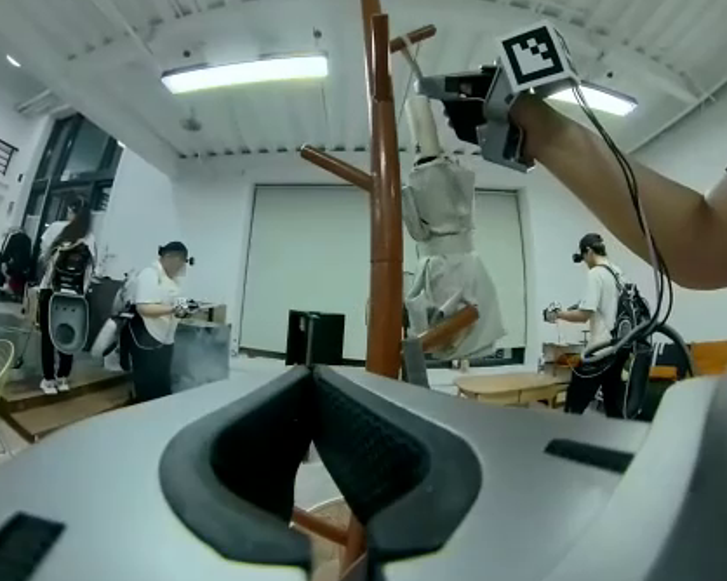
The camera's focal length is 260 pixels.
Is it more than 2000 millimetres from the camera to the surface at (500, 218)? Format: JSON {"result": true}
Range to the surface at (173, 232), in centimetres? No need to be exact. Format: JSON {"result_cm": 323}
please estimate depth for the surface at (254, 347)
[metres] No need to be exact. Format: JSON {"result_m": 3.56}
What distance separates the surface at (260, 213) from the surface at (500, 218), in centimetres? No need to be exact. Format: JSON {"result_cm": 350}
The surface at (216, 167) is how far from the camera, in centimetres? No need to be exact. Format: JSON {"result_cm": 320}
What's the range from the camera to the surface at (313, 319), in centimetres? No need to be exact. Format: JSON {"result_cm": 236}
